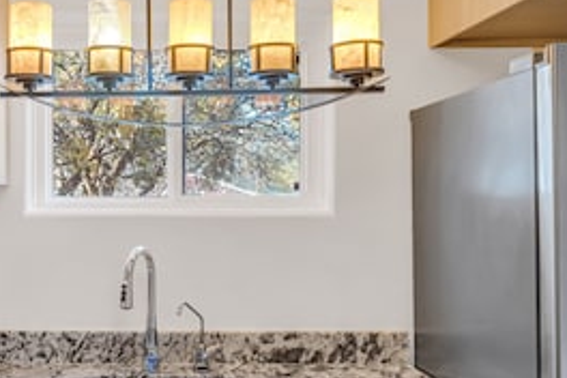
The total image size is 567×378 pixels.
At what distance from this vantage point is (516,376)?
1821mm

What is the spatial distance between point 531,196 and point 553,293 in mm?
202

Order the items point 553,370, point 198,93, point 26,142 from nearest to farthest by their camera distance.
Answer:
point 553,370 < point 198,93 < point 26,142

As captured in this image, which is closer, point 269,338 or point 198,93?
point 198,93

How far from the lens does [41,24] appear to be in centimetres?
198

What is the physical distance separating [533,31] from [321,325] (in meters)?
1.04

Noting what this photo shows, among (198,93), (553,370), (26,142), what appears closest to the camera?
(553,370)

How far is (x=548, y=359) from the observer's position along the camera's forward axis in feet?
5.58

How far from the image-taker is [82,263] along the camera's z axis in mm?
2387

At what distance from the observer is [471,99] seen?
2048 millimetres

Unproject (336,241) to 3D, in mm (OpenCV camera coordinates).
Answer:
(152, 160, 2504)

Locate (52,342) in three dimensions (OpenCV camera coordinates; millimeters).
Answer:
(-694, 463, 2341)

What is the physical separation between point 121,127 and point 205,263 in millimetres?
500

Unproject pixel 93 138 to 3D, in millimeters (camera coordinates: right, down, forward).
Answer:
(-599, -159, 2472)

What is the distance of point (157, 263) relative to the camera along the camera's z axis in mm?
2417

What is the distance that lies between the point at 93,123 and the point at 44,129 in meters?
0.16

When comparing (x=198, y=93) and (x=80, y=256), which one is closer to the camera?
(x=198, y=93)

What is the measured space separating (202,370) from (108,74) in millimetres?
908

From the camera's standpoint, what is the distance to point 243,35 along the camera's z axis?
2524mm

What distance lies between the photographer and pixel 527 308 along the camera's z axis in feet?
5.81

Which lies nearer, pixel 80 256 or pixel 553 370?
pixel 553 370

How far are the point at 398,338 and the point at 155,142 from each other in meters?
0.95

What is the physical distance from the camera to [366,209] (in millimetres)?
2519
